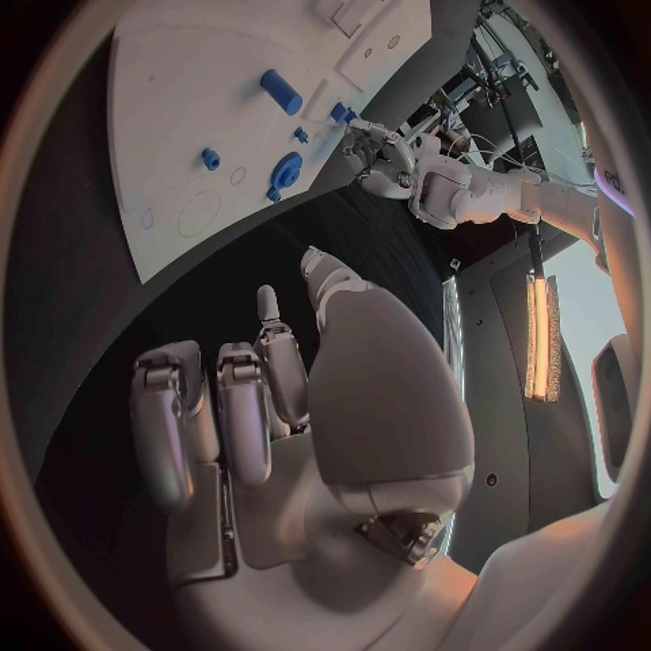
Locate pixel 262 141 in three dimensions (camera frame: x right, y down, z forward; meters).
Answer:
(-0.069, -0.176, 0.170)

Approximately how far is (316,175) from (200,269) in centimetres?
30.9

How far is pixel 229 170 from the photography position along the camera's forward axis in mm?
168

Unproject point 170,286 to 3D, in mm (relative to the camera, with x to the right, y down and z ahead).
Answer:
(-256, -53, 248)

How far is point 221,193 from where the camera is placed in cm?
18.9

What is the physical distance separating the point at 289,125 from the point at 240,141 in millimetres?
74

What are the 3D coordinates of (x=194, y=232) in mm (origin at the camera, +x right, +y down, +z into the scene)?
(-167, -99, 198)

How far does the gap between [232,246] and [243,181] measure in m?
0.165

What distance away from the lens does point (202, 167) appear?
0.133 metres

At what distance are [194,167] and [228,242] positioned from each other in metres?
0.226

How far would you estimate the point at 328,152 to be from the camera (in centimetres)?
32.1

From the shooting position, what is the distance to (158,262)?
6.61 inches

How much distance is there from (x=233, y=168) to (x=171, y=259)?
0.125 meters

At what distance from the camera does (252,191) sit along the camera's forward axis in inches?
9.62

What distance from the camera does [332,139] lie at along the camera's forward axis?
28.2cm

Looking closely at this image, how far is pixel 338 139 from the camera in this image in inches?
11.63

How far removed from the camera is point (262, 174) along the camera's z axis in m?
0.226
